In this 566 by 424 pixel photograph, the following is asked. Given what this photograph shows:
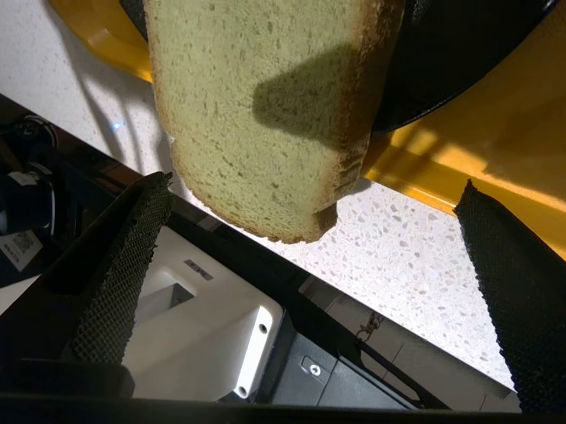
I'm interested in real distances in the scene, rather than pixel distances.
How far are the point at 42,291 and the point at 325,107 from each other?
0.09m

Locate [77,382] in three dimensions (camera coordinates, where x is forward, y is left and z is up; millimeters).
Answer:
(60, 33, -27)

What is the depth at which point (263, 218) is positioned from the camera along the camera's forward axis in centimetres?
17.1

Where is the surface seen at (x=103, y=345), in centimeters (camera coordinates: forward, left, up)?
(7.9, 3.8, -2.8)

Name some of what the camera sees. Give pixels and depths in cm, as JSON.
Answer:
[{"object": "bread", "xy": [265, 118], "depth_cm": 13.5}]

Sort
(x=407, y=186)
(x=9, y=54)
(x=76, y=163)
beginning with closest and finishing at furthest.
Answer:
1. (x=407, y=186)
2. (x=9, y=54)
3. (x=76, y=163)

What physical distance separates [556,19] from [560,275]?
0.07 m

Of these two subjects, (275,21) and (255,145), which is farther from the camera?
(255,145)

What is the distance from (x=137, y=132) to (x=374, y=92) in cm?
23.2

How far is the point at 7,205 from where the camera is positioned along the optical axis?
532 mm

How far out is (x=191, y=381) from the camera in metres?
0.34

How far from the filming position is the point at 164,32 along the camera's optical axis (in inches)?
5.63

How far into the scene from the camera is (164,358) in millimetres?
298

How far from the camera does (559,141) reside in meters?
0.12

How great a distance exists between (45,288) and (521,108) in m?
0.14

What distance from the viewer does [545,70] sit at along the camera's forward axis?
0.11m

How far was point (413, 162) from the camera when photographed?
150 millimetres

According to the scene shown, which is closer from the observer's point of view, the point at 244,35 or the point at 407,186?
the point at 244,35
